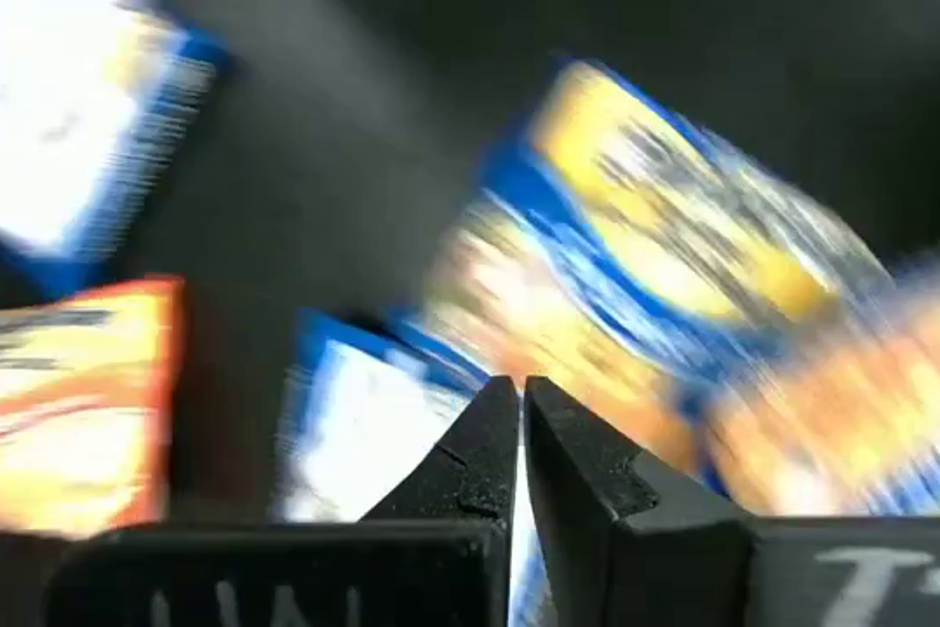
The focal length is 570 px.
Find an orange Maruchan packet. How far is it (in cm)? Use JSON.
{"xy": [47, 375], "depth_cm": 24.4}
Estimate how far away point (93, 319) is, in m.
0.258
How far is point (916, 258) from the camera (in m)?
0.184
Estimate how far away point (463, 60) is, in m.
0.226
